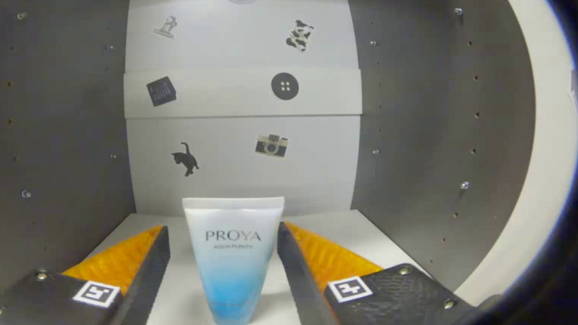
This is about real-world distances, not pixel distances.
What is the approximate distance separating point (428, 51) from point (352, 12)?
0.19 meters

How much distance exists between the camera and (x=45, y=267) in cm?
11.7

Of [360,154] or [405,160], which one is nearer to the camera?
[405,160]

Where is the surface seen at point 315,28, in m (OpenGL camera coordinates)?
(0.052, 0.225, -0.322)

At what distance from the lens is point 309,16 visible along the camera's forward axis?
31.6cm

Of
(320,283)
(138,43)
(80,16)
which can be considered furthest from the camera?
(138,43)

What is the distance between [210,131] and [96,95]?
0.16 m

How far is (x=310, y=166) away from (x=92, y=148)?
0.29 meters

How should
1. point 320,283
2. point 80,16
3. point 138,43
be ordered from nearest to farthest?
point 320,283, point 80,16, point 138,43

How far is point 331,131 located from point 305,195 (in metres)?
0.12

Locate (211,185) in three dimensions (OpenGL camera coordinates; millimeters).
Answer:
(-109, -40, -343)

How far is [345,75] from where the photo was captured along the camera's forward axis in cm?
34.6

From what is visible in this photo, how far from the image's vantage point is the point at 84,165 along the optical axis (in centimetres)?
19.9

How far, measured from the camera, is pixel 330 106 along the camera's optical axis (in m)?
0.35

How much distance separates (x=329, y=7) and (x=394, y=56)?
0.517 ft

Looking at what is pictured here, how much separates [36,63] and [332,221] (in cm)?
41.1

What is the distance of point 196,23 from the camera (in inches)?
11.17

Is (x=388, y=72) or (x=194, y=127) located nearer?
(x=388, y=72)

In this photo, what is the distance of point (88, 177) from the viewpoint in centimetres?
20.6

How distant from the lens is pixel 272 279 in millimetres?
223

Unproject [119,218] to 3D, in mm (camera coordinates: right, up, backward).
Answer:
(-225, -99, -278)

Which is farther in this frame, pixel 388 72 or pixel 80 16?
pixel 388 72

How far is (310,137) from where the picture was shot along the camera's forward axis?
35.6cm
